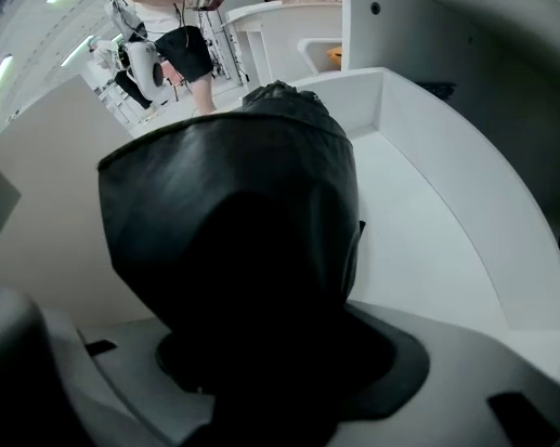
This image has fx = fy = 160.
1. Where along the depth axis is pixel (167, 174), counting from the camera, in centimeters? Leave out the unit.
6.1
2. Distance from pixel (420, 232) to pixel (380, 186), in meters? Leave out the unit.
0.061
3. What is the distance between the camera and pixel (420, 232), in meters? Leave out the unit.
0.125
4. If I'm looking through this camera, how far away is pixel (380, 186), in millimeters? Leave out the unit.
153
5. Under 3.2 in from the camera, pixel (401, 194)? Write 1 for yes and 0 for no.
0
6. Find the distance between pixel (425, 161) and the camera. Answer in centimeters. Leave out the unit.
13.7
